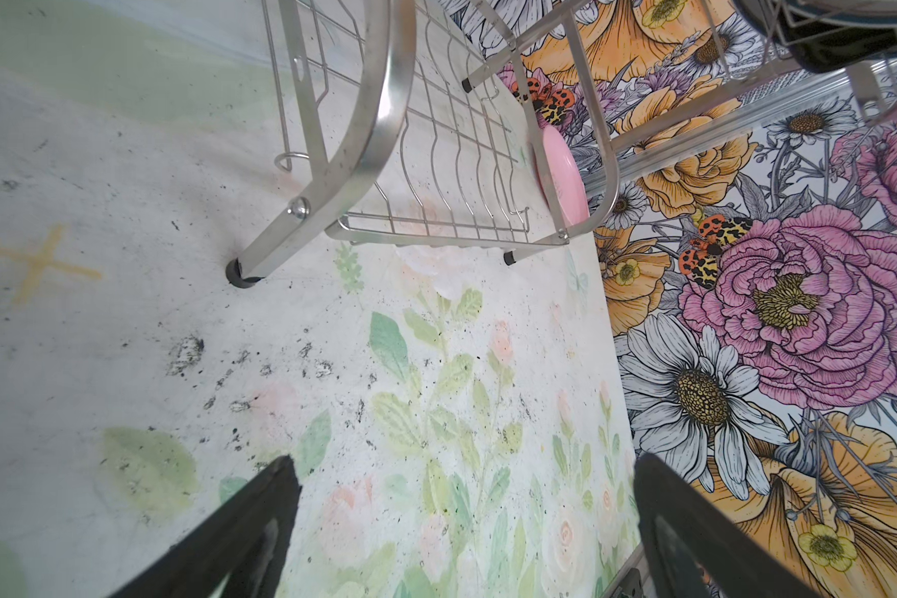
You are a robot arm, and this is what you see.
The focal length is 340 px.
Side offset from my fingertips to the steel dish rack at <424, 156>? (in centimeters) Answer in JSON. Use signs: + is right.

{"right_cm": -4.1}

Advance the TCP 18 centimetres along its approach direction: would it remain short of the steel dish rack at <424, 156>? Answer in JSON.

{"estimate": true}

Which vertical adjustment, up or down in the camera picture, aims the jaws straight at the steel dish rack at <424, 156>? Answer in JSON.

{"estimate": "up"}

